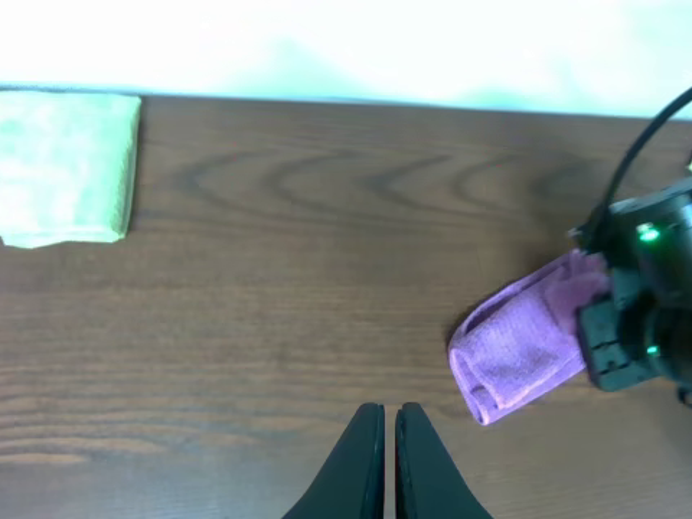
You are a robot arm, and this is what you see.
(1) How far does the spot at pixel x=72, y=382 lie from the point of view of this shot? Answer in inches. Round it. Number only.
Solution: 16
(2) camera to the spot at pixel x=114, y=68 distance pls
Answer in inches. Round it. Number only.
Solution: 20
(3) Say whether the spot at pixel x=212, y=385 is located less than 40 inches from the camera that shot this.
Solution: yes
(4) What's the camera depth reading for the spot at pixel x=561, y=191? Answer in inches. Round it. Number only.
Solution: 21
